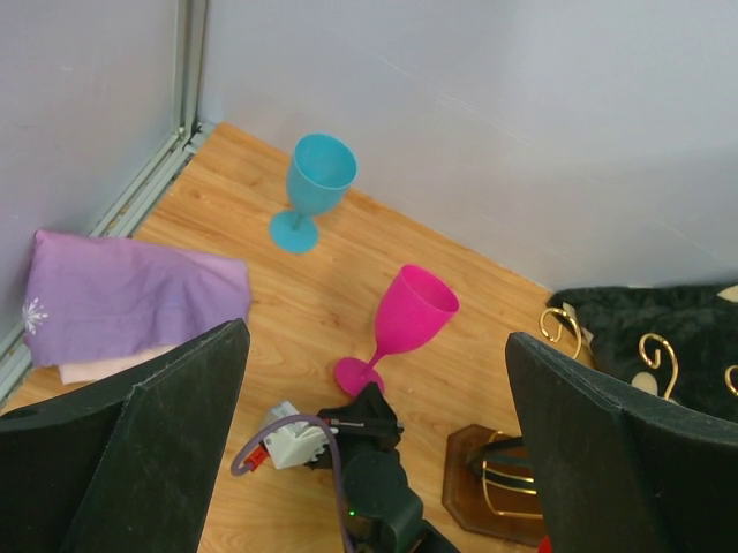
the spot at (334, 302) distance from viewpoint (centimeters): 65.5
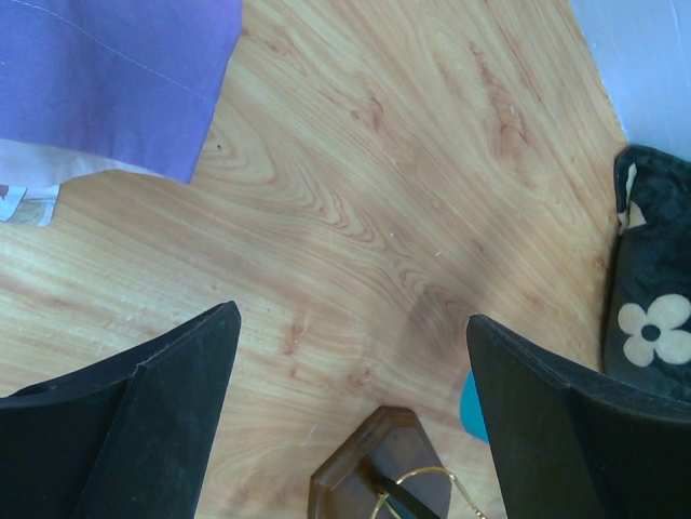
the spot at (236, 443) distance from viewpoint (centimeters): 31.9
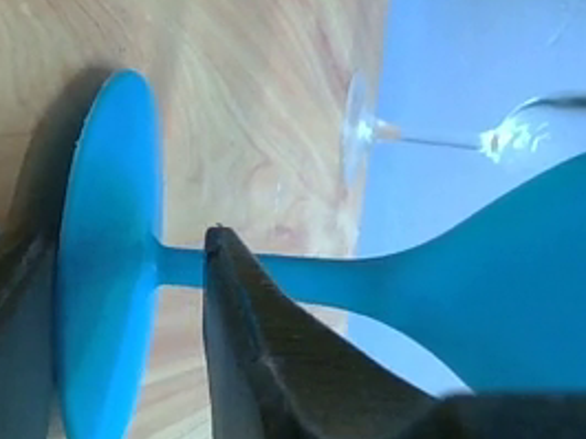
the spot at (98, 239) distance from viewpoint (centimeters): 14.9
